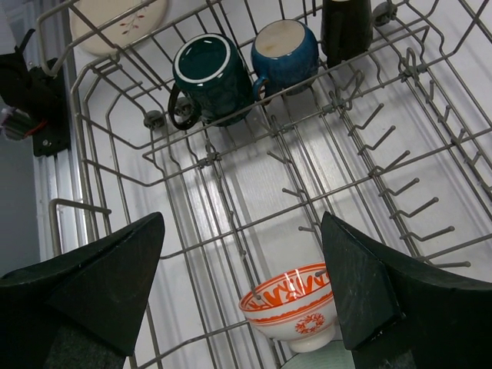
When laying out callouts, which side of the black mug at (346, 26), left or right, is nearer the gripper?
left
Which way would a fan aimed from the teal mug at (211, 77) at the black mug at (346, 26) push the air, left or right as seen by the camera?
right
